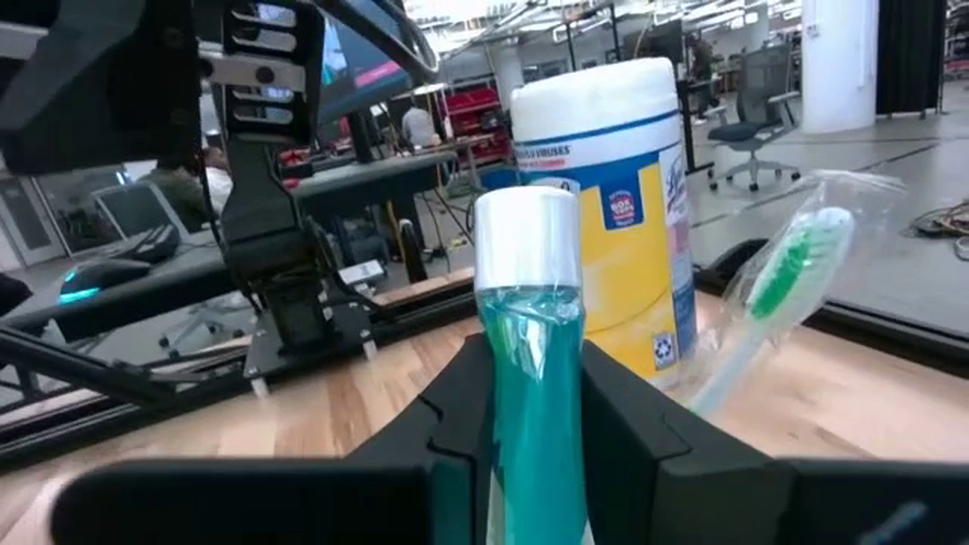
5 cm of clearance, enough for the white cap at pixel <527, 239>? Yes.
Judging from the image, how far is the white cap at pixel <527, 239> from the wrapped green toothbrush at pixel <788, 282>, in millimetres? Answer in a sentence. distance from the white cap at pixel <527, 239> to the wrapped green toothbrush at pixel <788, 282> is roughly 59 mm
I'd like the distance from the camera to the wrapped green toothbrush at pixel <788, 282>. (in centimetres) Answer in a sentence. From the lens, the wrapped green toothbrush at pixel <788, 282> is about 10.5 cm away.
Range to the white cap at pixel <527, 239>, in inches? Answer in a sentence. The z-distance from the camera to the white cap at pixel <527, 239> is 3.7 in.
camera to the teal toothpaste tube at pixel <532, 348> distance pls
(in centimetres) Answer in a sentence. The teal toothpaste tube at pixel <532, 348> lies at roughly 8.9 cm from the camera.
